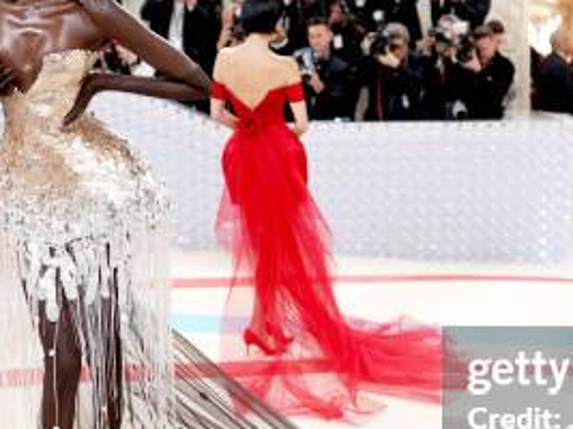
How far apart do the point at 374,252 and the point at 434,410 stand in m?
3.26

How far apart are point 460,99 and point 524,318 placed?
2.90 m

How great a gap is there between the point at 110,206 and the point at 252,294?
1.85 m

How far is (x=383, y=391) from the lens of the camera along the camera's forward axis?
420 centimetres

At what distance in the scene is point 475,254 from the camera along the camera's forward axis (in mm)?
7058

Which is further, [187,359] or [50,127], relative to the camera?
[187,359]

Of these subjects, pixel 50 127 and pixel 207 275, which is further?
pixel 207 275

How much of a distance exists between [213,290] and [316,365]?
6.12 feet

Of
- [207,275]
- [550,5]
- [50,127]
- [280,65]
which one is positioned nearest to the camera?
[50,127]

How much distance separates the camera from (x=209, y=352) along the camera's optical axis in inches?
182

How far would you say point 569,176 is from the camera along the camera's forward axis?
692cm

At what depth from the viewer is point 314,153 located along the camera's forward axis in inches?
282

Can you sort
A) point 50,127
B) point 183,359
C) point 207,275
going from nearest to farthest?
point 50,127 → point 183,359 → point 207,275

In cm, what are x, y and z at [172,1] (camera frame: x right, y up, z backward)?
(-91, 171, -842)

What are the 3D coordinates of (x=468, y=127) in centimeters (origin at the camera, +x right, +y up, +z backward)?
(123, 58, -695)

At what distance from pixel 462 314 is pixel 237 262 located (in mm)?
1612

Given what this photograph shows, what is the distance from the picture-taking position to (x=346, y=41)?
26.0 ft

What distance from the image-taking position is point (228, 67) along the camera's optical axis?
432 cm

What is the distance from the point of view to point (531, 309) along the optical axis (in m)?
5.53

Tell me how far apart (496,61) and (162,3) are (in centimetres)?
269

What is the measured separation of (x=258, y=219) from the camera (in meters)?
4.24

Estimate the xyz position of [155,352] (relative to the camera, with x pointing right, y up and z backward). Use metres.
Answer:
(-0.35, -0.37, -2.76)

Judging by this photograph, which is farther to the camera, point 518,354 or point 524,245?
point 524,245
